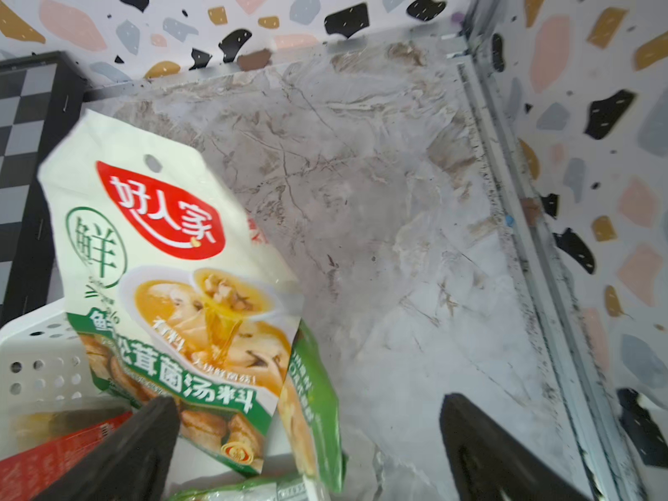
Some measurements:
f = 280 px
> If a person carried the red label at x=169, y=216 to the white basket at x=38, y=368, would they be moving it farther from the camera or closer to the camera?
farther
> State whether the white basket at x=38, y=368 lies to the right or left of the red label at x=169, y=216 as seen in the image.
left
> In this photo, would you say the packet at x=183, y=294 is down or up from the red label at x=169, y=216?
down
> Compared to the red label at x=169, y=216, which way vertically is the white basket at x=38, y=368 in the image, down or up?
down
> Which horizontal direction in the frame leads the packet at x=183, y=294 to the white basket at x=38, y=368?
left
